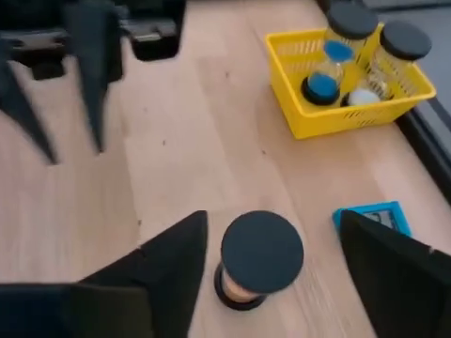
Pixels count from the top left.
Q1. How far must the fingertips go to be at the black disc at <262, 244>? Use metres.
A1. 0.063 m.

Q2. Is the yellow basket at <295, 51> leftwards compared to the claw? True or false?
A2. False.

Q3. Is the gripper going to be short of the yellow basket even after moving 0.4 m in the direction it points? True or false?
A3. False.

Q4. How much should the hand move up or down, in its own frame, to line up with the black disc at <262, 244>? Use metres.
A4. Down: 0.042 m.

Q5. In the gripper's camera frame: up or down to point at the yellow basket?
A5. Up.

